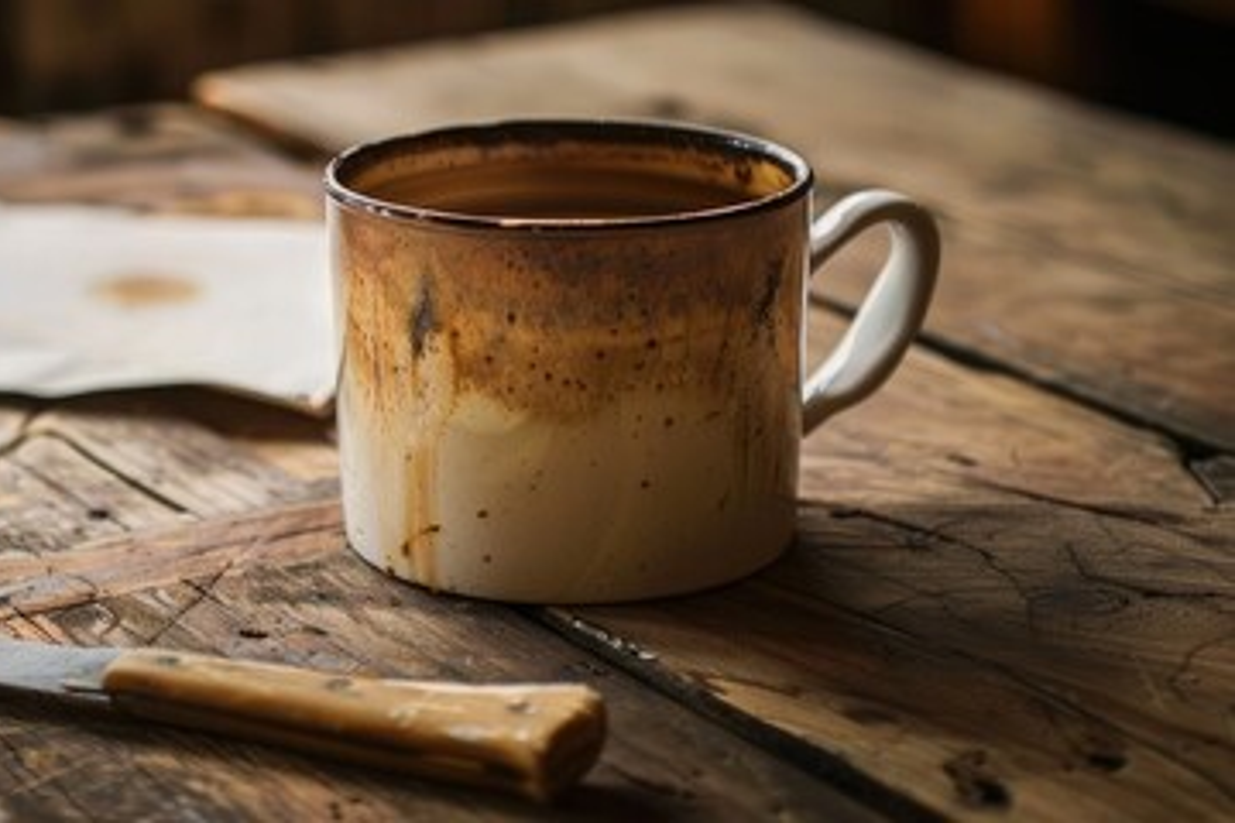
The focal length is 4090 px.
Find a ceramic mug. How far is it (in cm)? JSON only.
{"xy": [588, 354], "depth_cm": 75.5}
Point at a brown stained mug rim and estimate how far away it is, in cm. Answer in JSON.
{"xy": [567, 135], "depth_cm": 81.3}
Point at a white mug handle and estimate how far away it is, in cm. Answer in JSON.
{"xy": [879, 303], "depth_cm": 82.3}
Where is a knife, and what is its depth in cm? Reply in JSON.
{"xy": [238, 694], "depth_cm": 71.4}
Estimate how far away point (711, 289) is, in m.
0.757
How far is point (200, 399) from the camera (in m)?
0.916
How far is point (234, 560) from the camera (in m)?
0.809
